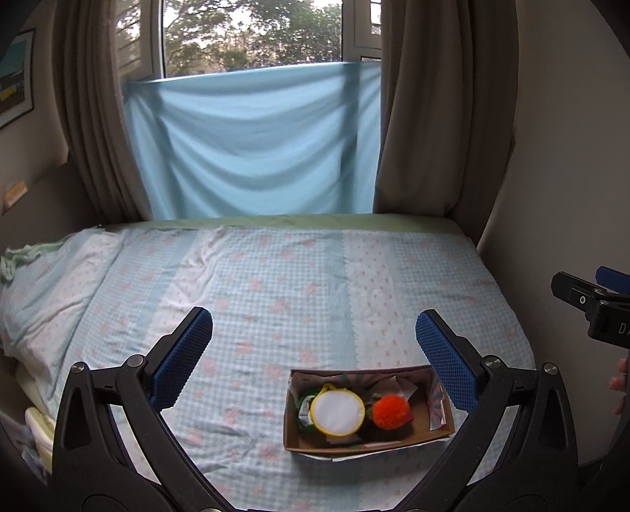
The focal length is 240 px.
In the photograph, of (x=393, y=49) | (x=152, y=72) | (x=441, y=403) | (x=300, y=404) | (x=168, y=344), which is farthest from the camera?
(x=152, y=72)

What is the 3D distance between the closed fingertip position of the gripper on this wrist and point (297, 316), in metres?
0.536

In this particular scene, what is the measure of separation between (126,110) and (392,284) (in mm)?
1410

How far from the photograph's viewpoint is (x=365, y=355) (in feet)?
1.790

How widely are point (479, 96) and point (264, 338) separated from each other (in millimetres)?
1113

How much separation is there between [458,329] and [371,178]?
80.0 centimetres

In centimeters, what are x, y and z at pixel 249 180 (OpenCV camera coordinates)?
(-32.4, -29.8, 112.7)

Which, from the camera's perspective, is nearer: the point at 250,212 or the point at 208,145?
the point at 208,145

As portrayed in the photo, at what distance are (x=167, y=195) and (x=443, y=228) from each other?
139.8 centimetres

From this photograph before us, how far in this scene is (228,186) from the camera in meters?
1.145

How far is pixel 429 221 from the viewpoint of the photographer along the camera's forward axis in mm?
963

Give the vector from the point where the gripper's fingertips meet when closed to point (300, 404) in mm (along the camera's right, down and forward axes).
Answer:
(-33, 306, 296)

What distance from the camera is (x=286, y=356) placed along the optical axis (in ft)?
1.793

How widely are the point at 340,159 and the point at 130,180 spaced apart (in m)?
1.021

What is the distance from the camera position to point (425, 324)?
10.6 centimetres

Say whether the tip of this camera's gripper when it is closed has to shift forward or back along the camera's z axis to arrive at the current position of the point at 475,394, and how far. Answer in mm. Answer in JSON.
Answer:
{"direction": "back", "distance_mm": 73}

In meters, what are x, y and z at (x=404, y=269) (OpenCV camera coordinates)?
(0.289, 0.091, 0.757)

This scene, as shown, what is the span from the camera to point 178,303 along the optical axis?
652 mm

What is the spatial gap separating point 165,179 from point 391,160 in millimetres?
1124

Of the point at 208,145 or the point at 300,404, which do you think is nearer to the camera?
the point at 300,404

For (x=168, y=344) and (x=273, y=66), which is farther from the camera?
(x=273, y=66)

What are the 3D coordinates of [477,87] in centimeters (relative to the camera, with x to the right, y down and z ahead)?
(61.4, -58.8, 63.5)

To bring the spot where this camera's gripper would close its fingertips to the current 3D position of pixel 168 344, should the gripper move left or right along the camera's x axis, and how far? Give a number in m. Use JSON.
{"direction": "left", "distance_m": 0.060}

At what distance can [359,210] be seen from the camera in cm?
124.3

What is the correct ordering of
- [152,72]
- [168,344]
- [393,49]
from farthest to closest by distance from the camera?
[152,72] → [393,49] → [168,344]

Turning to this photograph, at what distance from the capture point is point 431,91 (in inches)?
26.48

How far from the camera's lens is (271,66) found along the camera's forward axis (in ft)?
2.678
